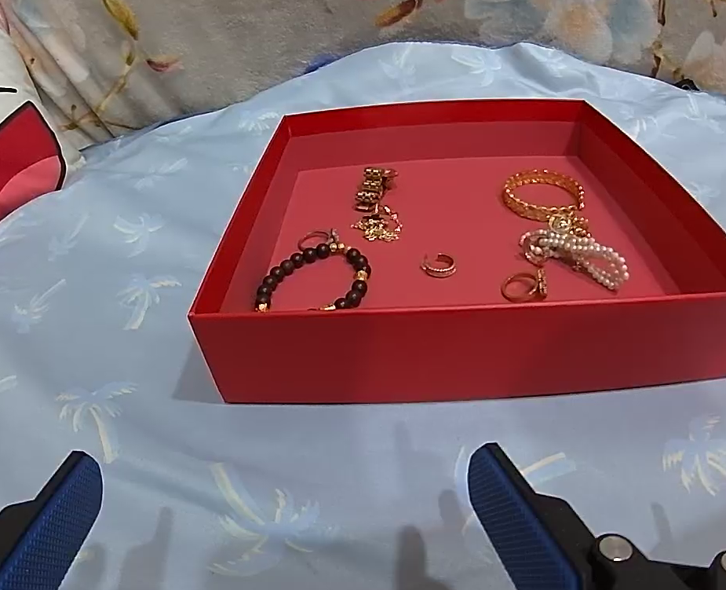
Operator: Can you see the box? Yes or no?
Robot: yes
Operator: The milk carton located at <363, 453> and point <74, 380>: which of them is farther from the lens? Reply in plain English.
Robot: The camera can't see the milk carton from here.
Operator: how far away is the jewelry located at <439, 269> from the camera in this shot
Use centimeters. Reply in plain English.
Robot: Around 25.3cm.
